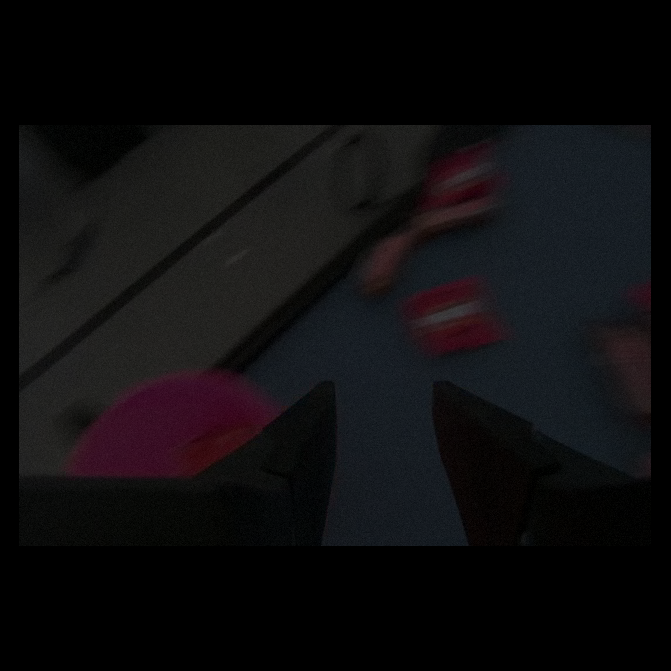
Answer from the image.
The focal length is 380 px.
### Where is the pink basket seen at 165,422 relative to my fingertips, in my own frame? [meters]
0.152 m to the left / 0.104 m down / 0.153 m forward

